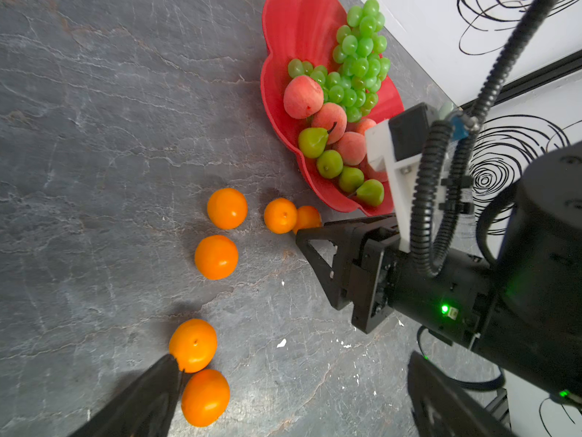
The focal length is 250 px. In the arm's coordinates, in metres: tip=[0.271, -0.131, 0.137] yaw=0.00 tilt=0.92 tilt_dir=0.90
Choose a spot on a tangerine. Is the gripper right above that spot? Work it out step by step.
Tangerine: pixel (192, 346)
Where the gripper would land: (200, 324)
Offset right in the picture ≈ -0.006 m
Offset up in the picture ≈ -0.012 m
Picture right, in the arm's axes = (cos(yaw), sin(yaw)) = (cos(0.00), sin(0.00)) = (1.000, 0.000)
Picture up, in the arm's axes = (-sin(yaw), cos(yaw)) = (0.000, 1.000)
Move = offset right × picture right + offset up × picture up = -0.006 × (1.000, 0.000) + (-0.012) × (0.000, 1.000) = (-0.006, -0.012) m
Target = tip + move = (0.271, -0.131) + (-0.006, -0.012) = (0.265, -0.143) m
Length of the move = √((-0.006)² + (-0.012)²) = 0.013 m
Lined up (within 0.02 m)? 0.013 < 0.02, so yes
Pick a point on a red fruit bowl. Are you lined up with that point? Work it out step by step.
Red fruit bowl: pixel (287, 31)
Where the gripper would land: (200, 324)
Offset right in the picture ≈ 0.075 m
Offset up in the picture ≈ 0.283 m
Picture right, in the arm's axes = (cos(yaw), sin(yaw)) = (cos(0.00), sin(0.00)) = (1.000, 0.000)
Picture up, in the arm's axes = (-sin(yaw), cos(yaw)) = (0.000, 1.000)
Move = offset right × picture right + offset up × picture up = 0.075 × (1.000, 0.000) + 0.283 × (0.000, 1.000) = (0.075, 0.283) m
Target = tip + move = (0.271, -0.131) + (0.075, 0.283) = (0.346, 0.152) m
Length of the move = √(0.075² + 0.283²) = 0.293 m
Lined up (within 0.02 m)? 0.293 ≥ 0.02, so no
